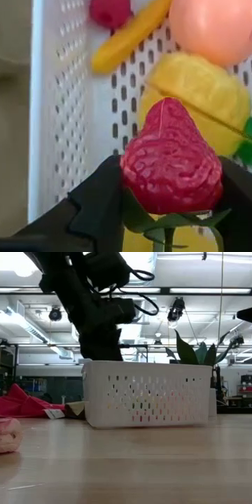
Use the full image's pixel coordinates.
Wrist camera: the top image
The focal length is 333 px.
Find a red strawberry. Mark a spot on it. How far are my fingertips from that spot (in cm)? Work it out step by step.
Where the fingertips would meet: pixel (167, 171), depth ≈ 11.0 cm
Red strawberry: pixel (170, 169), depth ≈ 8.6 cm
Forward = object depth - fingertip depth = 8.6 - 11.0 = -2.4 cm
Right of the fingertips ≈ -0.1 cm
Down from the fingertips ≈ -0.5 cm
Straight-line distance = √(forward² + right² + down²) = √((-2.4)² + (-0.1)² + (-0.5)²) = 2.5 cm
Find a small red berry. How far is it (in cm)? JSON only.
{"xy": [110, 4], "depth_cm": 18.9}
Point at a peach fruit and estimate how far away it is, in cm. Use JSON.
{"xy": [220, 16], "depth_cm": 16.1}
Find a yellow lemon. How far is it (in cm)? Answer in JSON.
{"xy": [200, 104], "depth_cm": 14.7}
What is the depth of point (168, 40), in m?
0.202
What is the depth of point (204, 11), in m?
0.163
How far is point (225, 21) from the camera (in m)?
0.161
